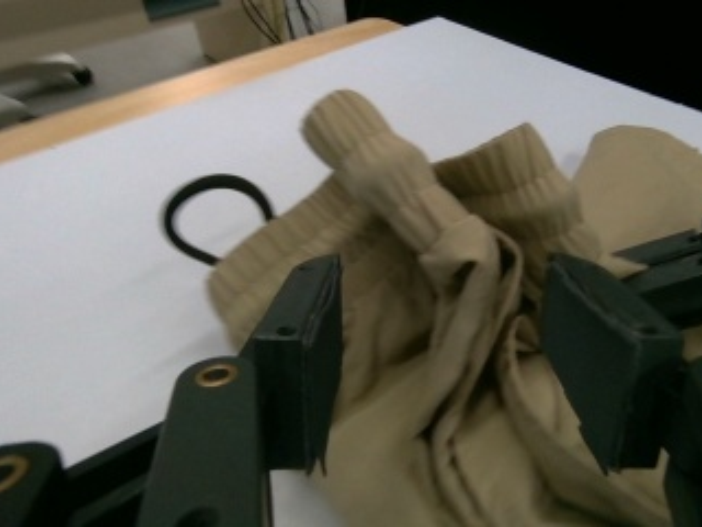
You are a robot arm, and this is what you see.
**Question:** I'd like to know which is nearer the camera: the ribbed cuffs at (x=389, y=165) or pixel (x=132, y=40).
**Answer:** ribbed cuffs at (x=389, y=165)

**Question:** Range to pixel (x=387, y=106)? (Unit: millimeters) No need to be exact. Leave out the unit.
**Answer:** 382

**Question:** Tell me how far it is between pixel (x=163, y=343) and the ribbed cuffs at (x=389, y=165). (Unit: millimeters) No need to be exact. Leave out the unit.
**Answer:** 148

**Question:** Which one's nearer, pixel (x=163, y=343) or pixel (x=499, y=308)?
**Answer:** pixel (x=499, y=308)

